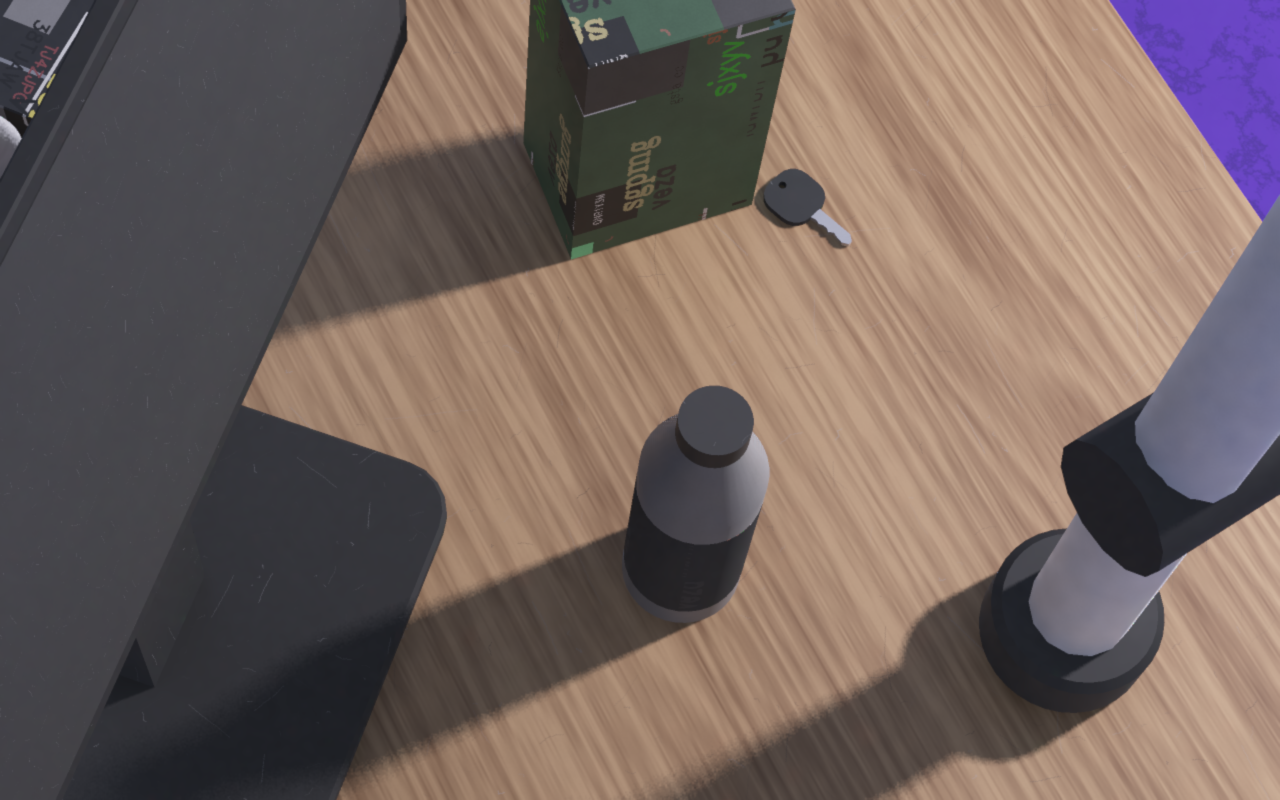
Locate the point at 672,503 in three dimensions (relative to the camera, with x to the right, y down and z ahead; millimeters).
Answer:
(13, 42, 967)

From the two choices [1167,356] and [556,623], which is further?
[1167,356]

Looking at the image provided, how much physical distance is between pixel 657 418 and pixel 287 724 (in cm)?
22.3

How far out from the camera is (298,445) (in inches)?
42.78

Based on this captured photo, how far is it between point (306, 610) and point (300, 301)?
0.518ft

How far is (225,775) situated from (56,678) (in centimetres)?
19.0

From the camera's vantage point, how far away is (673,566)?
1.014 meters

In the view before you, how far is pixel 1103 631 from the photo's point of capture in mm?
1015

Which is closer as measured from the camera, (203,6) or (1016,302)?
(203,6)

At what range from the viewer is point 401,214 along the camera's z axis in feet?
3.776

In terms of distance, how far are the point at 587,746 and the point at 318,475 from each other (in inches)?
6.79

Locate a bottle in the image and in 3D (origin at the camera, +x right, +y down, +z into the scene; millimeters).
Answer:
[695,507], at (22, 43, 964)

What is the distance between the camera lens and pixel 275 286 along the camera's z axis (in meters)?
0.968

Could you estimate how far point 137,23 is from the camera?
27.58 inches

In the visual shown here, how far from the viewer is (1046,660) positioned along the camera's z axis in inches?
41.00

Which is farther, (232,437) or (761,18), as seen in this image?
(232,437)

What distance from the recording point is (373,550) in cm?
106.8

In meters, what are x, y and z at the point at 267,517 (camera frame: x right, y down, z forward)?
(-0.166, 0.052, 1.071)
